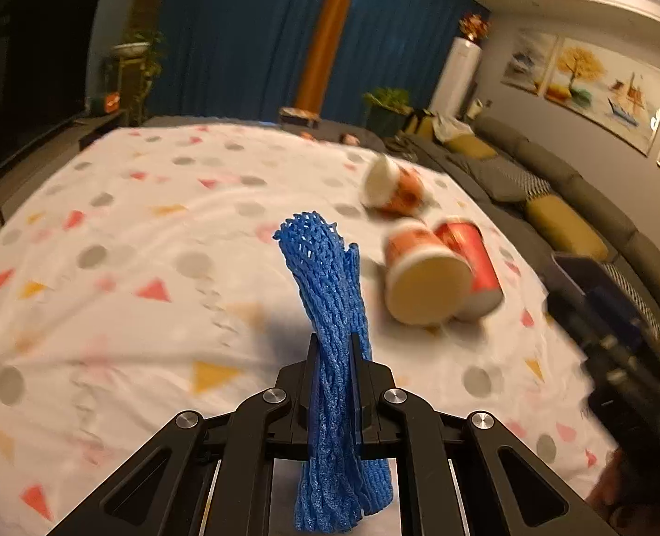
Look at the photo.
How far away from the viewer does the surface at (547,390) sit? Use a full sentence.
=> From where the picture was taken, the surface at (547,390) is about 20.2 cm away.
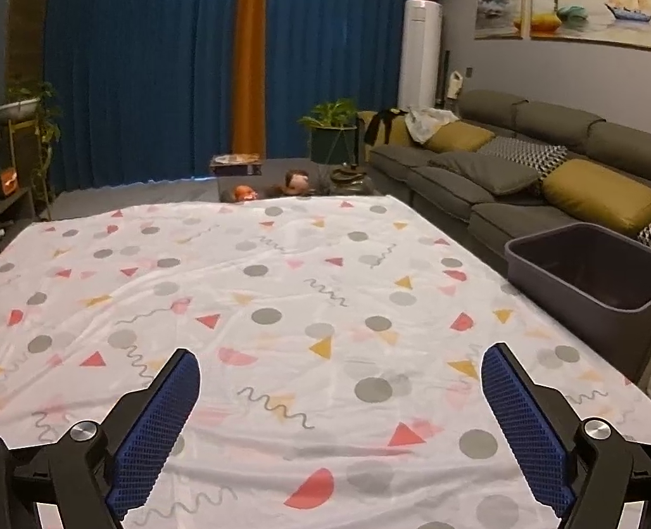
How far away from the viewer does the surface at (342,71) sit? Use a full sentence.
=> From where the picture was taken, the surface at (342,71) is about 311.5 cm away.
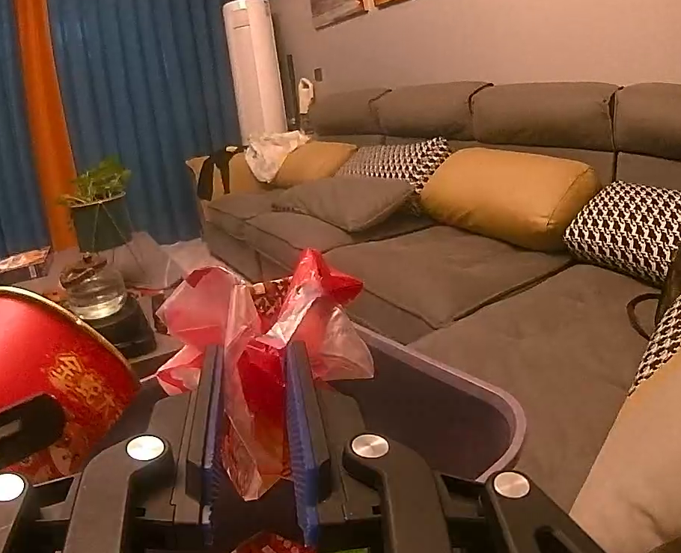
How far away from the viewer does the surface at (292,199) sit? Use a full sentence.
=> From where the picture was taken, the surface at (292,199) is about 199.0 cm away.
